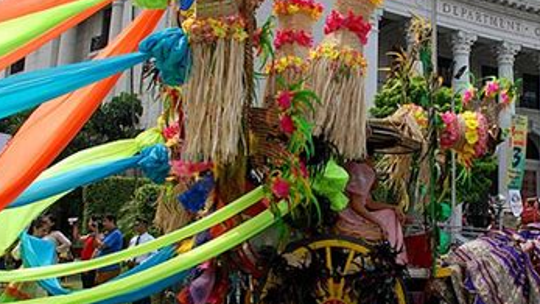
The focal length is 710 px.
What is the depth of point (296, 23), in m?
6.941
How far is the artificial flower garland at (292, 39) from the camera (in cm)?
683.2
